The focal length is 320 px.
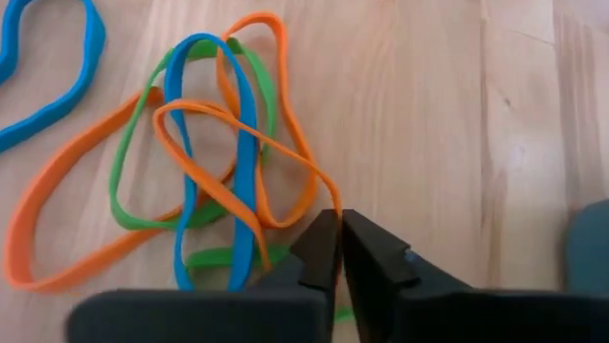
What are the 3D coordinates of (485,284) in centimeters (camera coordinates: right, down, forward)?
(7.0, 4.3, 12.1)

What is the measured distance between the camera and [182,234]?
0.09 meters

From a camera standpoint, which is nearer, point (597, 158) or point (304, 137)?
point (304, 137)

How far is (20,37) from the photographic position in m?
0.10

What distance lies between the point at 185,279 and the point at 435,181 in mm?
96

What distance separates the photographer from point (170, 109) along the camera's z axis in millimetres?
97

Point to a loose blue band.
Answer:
(40, 73)

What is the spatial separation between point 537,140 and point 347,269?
4.49 inches

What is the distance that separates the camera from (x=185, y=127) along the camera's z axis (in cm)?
10.4

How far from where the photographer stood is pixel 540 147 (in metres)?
0.14

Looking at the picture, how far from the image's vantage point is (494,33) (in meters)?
0.15

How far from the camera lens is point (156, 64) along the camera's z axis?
0.11m

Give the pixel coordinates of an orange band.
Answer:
(334, 192)

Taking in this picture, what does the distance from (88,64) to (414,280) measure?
4.39 inches

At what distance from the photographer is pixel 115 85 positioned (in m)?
0.10

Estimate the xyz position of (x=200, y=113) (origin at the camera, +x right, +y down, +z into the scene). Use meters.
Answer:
(-0.035, -0.019, 0.108)

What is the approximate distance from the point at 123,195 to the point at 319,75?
80 millimetres

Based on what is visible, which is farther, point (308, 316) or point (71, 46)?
point (71, 46)

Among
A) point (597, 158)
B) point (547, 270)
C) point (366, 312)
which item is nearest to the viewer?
point (366, 312)
